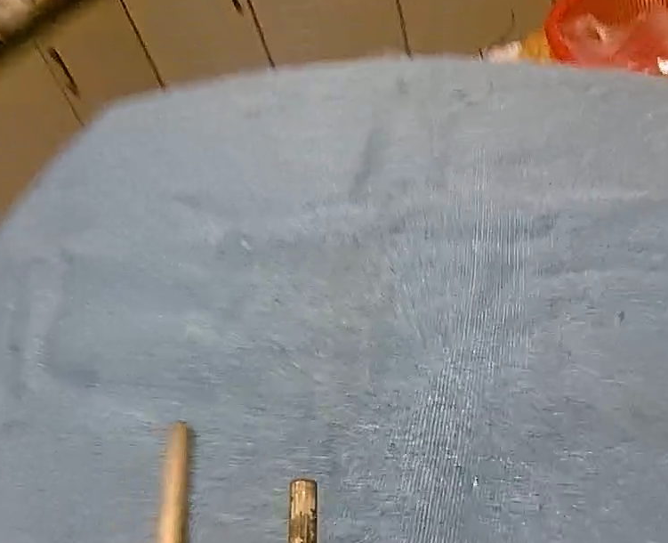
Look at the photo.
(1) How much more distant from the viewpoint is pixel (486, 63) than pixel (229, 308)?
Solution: Taking pixel (229, 308) as the reference, pixel (486, 63) is farther away by 14.1 centimeters.
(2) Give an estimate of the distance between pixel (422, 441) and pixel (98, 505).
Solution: Pixel (422, 441) and pixel (98, 505) sit about 12.0 centimeters from each other.
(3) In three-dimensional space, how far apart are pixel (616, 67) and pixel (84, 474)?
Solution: Pixel (616, 67) and pixel (84, 474) are 56.4 centimeters apart.
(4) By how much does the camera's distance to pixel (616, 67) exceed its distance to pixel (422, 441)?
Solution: With pixel (422, 441) set to zero depth, pixel (616, 67) sits at 30.8 centimeters.
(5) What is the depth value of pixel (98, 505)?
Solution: Along the camera's viewing axis, pixel (98, 505) is 17.4 centimeters out.
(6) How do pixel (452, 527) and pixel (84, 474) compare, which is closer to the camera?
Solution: In this photo, of pixel (452, 527) and pixel (84, 474), the one closer to the camera is pixel (452, 527).
